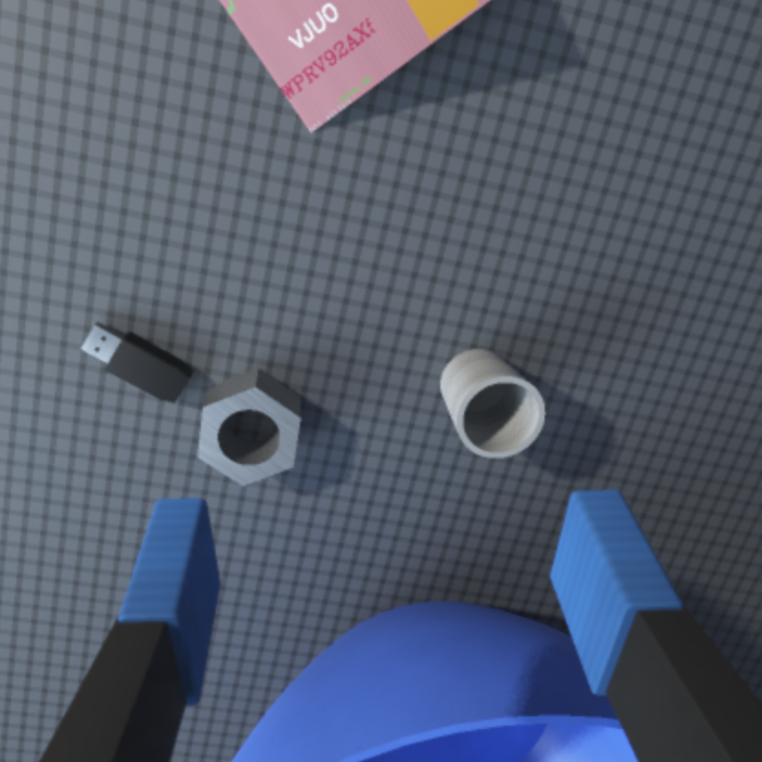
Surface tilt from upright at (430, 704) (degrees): 8°
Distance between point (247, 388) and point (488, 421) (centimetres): 10 cm
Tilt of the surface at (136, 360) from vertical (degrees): 89°
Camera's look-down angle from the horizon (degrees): 66°
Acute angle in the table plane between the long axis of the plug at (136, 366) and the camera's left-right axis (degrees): 35°
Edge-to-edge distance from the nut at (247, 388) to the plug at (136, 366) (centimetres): 1 cm
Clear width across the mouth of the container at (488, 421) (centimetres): 3 cm
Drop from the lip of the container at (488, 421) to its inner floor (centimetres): 3 cm
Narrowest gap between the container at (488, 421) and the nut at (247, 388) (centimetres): 6 cm
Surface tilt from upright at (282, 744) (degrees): 17°
